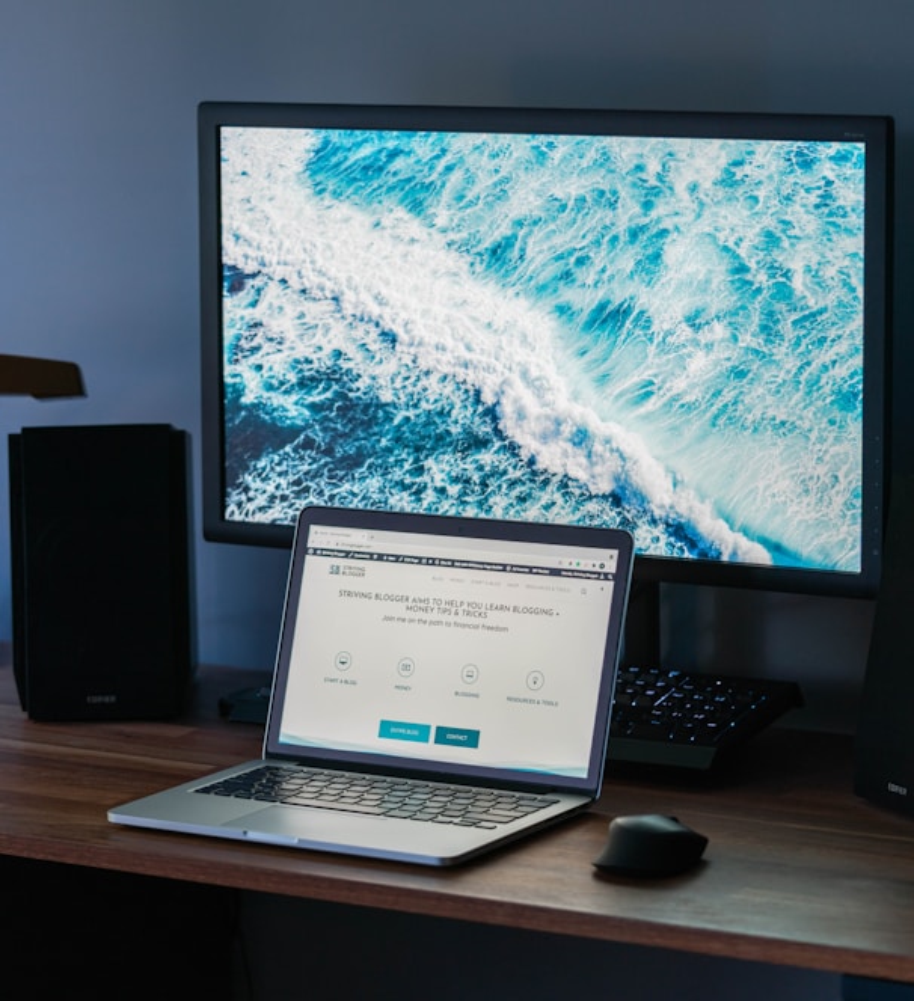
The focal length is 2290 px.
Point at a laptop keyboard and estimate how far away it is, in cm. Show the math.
Pixel: (379, 795)
Opposite edges: (201, 786), (557, 801)
Size in pixels = √((557 − 201)² + (801 − 786)²) = 356 px
Actual size ≈ 28.3 cm
Distance from the camera = focal length × actual size ÷ size in pixels = 2290 × 28.3 ÷ 356 = 182.0 cm
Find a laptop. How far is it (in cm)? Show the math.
Pixel: (426, 688)
Opposite edges: (122, 823), (629, 561)
Size in pixels = √((629 − 122)² + (823 − 561)²) = 571 px
Actual size ≈ 47.1 cm
Distance from the camera = focal length × actual size ÷ size in pixels = 2290 × 47.1 ÷ 571 = 188.9 cm
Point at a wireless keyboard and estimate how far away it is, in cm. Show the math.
Pixel: (691, 715)
Opposite edges: (611, 725), (801, 701)
Size in pixels = √((801 − 611)² + (725 − 701)²) = 192 px
Actual size ≈ 16.3 cm
Distance from the camera = focal length × actual size ÷ size in pixels = 2290 × 16.3 ÷ 192 = 194.4 cm
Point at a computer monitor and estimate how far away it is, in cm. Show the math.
Pixel: (555, 327)
Opposite edges: (205, 285), (887, 364)
Size in pixels = √((887 − 205)² + (364 − 285)²) = 687 px
Actual size ≈ 61.3 cm
Distance from the camera = focal length × actual size ÷ size in pixels = 2290 × 61.3 ÷ 687 = 204.3 cm
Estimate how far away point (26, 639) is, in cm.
208.7
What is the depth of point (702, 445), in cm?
200.7
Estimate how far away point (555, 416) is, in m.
2.050
